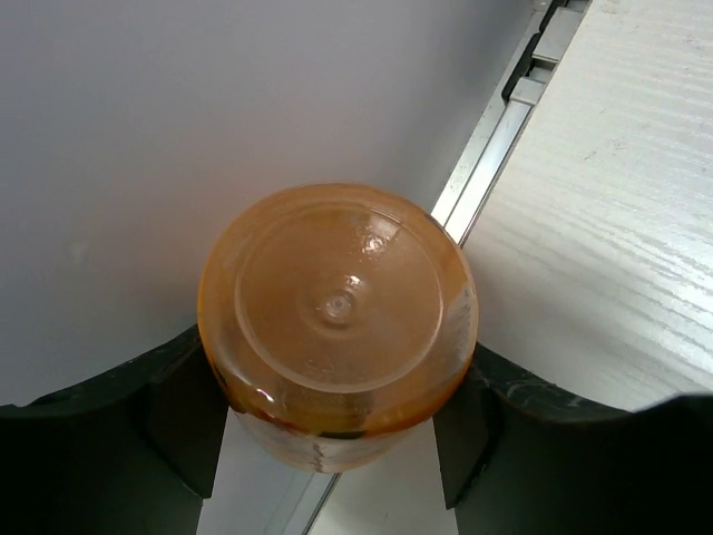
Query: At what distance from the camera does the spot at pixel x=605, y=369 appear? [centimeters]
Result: 14 cm
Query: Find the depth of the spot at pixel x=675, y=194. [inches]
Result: 5 in
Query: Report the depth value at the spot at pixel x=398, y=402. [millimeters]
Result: 91 mm
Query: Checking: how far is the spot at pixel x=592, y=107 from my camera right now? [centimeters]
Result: 14 cm
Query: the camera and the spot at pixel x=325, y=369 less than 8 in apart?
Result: Yes
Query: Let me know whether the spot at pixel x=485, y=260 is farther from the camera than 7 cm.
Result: Yes
